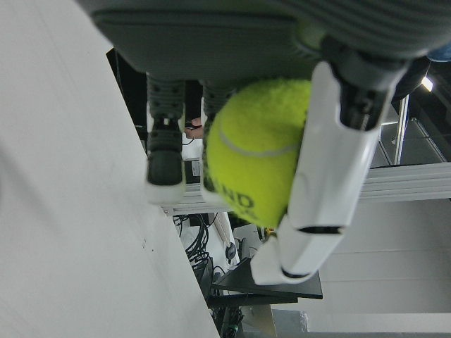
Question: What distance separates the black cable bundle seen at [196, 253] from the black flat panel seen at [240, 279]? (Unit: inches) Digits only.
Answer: 9.2

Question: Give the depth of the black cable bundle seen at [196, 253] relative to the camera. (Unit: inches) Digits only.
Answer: 39.3

